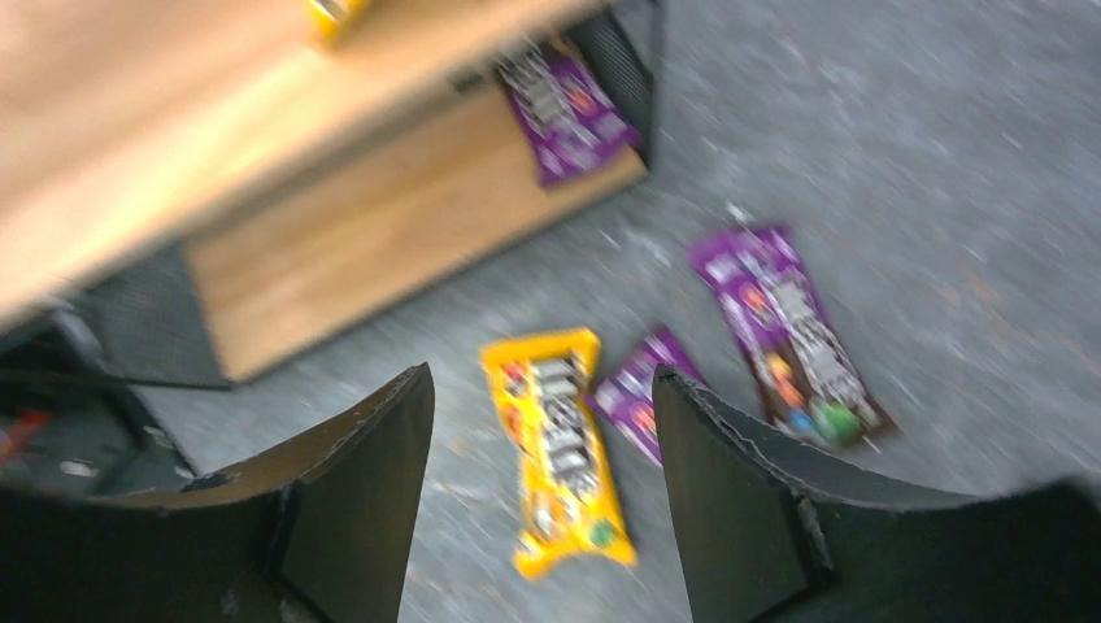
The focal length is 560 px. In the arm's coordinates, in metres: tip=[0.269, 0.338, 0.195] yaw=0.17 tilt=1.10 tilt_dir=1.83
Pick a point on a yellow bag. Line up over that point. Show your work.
Yellow bag: pixel (558, 454)
Going straight down, the gripper lands at: (592, 404)
Offset right in the image ~ -0.018 m
Offset up in the image ~ -0.027 m
Image right, in the arm's axes = (cos(yaw), sin(yaw)) = (cos(0.17), sin(0.17)) = (0.986, 0.169)
Image up, in the arm's axes = (-sin(yaw), cos(yaw)) = (-0.169, 0.986)
Move = offset right * image right + offset up * image up = -0.018 * (0.986, 0.169) + (-0.027) * (-0.169, 0.986) = (-0.013, -0.030) m
Target = tip + move = (0.269, 0.338) + (-0.013, -0.030) = (0.256, 0.308) m
Distance to move = sqrt((-0.013)**2 + (-0.030)**2) = 0.033 m
Lined up before the move (within 0.02 m)? 0.033 >= 0.02, so no
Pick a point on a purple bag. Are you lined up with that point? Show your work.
Purple bag: pixel (636, 390)
Going straight down, the gripper lands at: (592, 404)
Offset right in the image ~ 0.025 m
Offset up in the image ~ 0.008 m
Image right, in the arm's axes = (cos(yaw), sin(yaw)) = (cos(0.17), sin(0.17)) = (0.986, 0.169)
Image up, in the arm's axes = (-sin(yaw), cos(yaw)) = (-0.169, 0.986)
Move = offset right * image right + offset up * image up = 0.025 * (0.986, 0.169) + 0.008 * (-0.169, 0.986) = (0.023, 0.012) m
Target = tip + move = (0.269, 0.338) + (0.023, 0.012) = (0.292, 0.350) m
Distance to move = sqrt(0.023**2 + 0.012**2) = 0.026 m
Lined up (within 0.02 m)? 0.026 >= 0.02, so no
